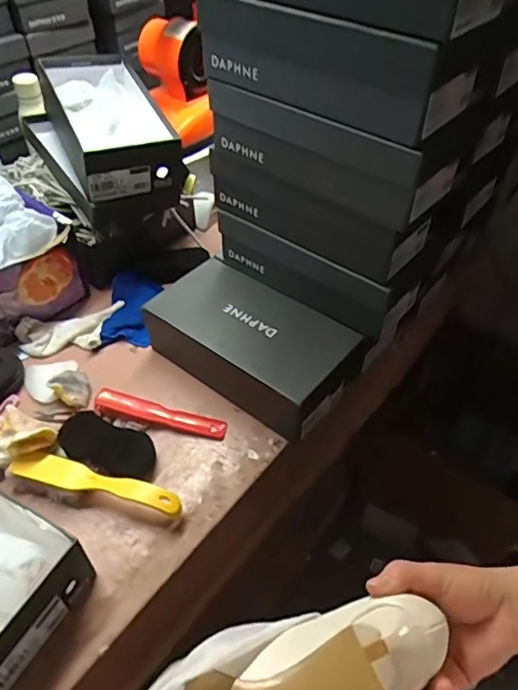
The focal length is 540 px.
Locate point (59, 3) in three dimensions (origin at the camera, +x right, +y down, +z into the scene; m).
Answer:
(-0.390, -0.668, 1.048)

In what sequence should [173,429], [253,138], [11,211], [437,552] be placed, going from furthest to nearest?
[437,552] → [11,211] → [173,429] → [253,138]

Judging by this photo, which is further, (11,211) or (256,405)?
(11,211)

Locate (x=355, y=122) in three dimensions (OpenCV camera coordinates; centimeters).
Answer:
(9.9, -22.8, 55.0)

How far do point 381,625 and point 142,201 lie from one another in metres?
0.739

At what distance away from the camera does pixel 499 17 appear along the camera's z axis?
19.07 inches

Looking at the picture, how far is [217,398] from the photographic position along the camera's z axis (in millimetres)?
798

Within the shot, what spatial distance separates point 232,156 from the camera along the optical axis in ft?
2.278

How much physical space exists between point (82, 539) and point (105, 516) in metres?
0.037

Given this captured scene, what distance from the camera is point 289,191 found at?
66.8 cm

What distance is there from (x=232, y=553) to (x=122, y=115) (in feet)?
2.472

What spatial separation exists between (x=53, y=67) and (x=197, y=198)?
0.314 m

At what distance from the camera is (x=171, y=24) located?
97.3cm

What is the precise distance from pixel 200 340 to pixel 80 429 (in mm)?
196

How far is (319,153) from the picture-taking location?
1.970 feet

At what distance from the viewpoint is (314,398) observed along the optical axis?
758 millimetres

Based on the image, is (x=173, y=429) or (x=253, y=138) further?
(x=173, y=429)

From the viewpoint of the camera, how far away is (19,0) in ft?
3.288

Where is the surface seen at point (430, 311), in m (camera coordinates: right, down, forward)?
(0.368, -0.071, 1.152)

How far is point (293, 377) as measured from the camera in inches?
28.53

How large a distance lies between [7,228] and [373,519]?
100.9 cm

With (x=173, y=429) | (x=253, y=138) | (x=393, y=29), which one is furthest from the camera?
(x=173, y=429)
